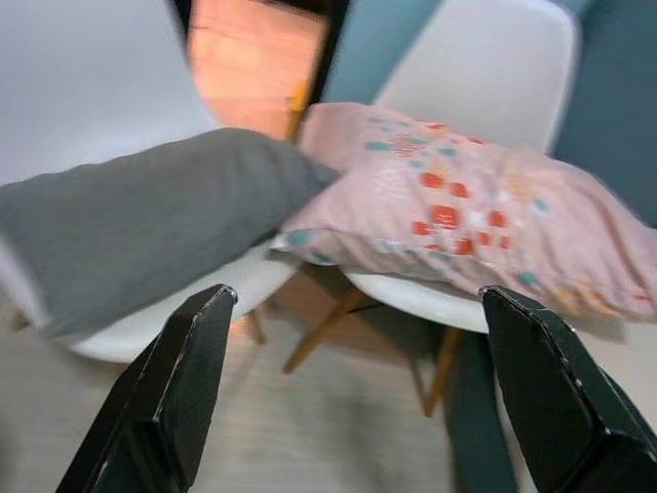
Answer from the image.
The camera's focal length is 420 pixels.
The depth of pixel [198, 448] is 84 millimeters.
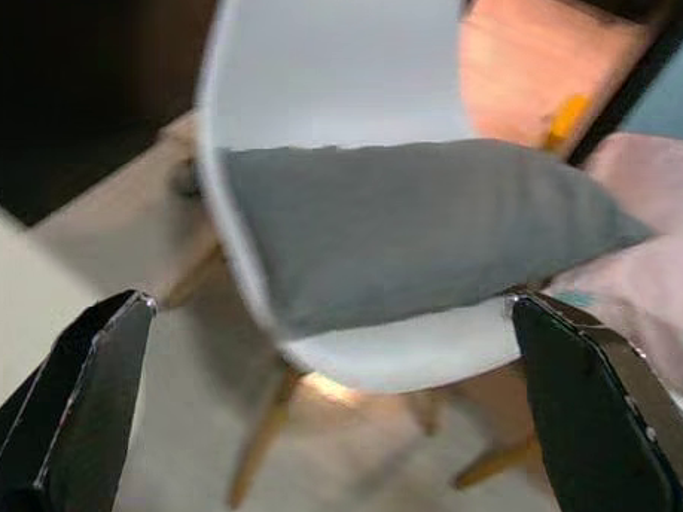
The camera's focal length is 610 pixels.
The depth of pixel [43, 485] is 66 millimeters.
